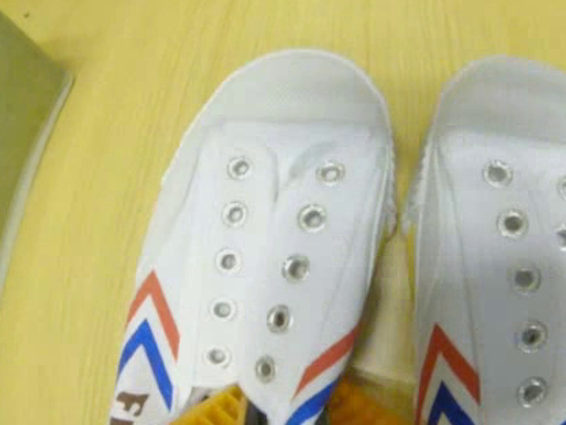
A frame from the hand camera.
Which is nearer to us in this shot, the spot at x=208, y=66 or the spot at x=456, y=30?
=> spot at x=456, y=30
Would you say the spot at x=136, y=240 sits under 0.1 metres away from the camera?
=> no
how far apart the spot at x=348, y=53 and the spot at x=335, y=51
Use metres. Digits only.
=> 0.007
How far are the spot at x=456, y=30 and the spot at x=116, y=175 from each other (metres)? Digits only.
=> 0.198
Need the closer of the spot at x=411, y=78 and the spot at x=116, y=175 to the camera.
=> spot at x=411, y=78
